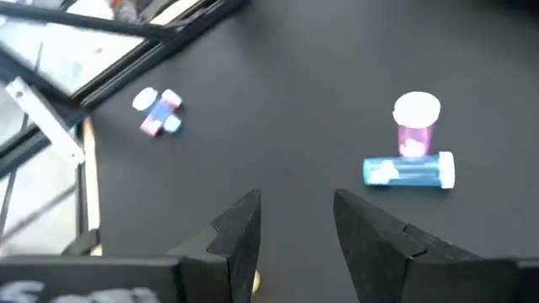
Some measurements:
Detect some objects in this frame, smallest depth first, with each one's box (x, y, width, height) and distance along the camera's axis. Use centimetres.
small pink bottle: [393, 92, 47, 65], 18.3 cm
small blue bottle: [363, 152, 92, 37], 19.9 cm
black metal frame: [75, 125, 14, 112], 34.7 cm
white metal bracket: [6, 77, 79, 90], 41.0 cm
black metal frame: [0, 0, 248, 179], 46.7 cm

